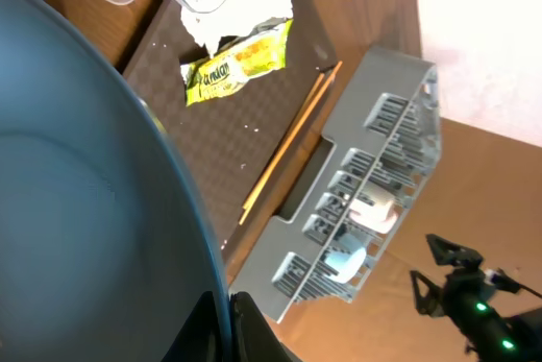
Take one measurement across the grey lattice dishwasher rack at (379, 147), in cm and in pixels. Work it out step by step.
True size: about 45.0 cm
Opposite edges: (278, 320), (427, 63)
Size in pixels = sqrt((427 - 278)^2 + (320 - 63)^2) = 297 px
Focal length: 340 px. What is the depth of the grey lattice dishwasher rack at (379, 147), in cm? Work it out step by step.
Depth = focal length * true size / size in pixels = 340 * 45.0 / 297 = 51.5 cm
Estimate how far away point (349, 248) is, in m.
0.74
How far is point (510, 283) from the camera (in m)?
0.56
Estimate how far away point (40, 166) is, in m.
0.13
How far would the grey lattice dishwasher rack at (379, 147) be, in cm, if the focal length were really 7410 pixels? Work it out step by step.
Depth = focal length * true size / size in pixels = 7410 * 45.0 / 297 = 1122.7 cm
